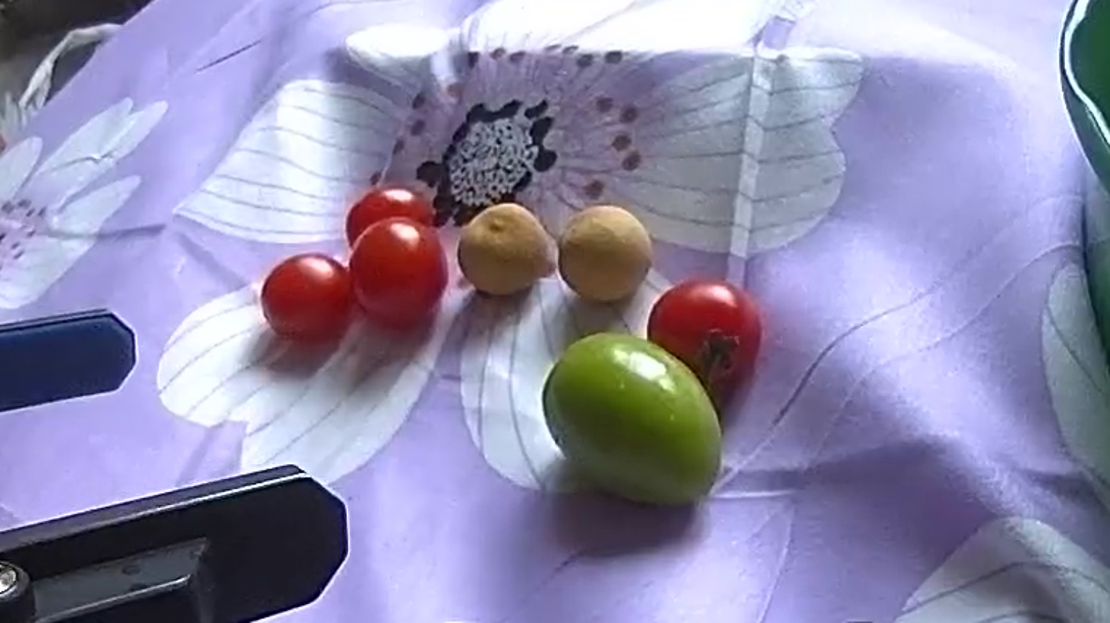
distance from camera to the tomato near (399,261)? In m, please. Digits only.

0.243

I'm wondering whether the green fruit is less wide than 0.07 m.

Yes

